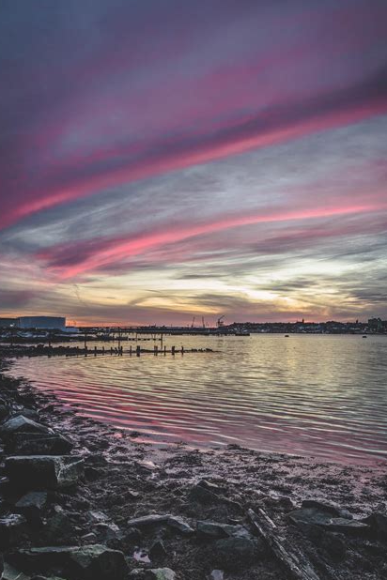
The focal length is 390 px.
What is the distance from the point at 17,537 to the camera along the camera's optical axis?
582cm

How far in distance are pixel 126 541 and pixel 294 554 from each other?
2671mm

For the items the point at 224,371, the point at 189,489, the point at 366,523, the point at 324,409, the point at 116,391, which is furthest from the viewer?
the point at 224,371

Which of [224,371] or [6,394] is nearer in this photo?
[6,394]

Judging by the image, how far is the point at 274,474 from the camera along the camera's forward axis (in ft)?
35.0

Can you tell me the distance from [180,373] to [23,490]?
33.0 m

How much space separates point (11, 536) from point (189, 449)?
8182 mm

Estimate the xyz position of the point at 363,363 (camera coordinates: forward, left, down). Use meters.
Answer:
(55.14, -23.84, 10.62)

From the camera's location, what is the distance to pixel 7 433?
38.5 feet

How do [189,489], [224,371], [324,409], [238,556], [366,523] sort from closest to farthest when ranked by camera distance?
[238,556]
[366,523]
[189,489]
[324,409]
[224,371]

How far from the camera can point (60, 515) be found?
638 cm

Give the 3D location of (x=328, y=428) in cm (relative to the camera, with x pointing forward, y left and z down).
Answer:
(1673, -575, 598)

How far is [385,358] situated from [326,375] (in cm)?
3558

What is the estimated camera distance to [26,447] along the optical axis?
10.2 metres

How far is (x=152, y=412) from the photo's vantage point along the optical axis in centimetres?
1990

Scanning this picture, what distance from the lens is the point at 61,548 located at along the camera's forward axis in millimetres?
5482

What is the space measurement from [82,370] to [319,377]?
25.5 meters

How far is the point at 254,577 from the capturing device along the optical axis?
17.6 ft

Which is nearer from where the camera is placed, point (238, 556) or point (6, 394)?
point (238, 556)

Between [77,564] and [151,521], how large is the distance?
221cm

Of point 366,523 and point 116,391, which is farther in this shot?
point 116,391

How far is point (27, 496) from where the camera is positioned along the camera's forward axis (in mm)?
7134

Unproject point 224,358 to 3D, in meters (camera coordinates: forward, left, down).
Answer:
(67.69, -5.27, 12.05)
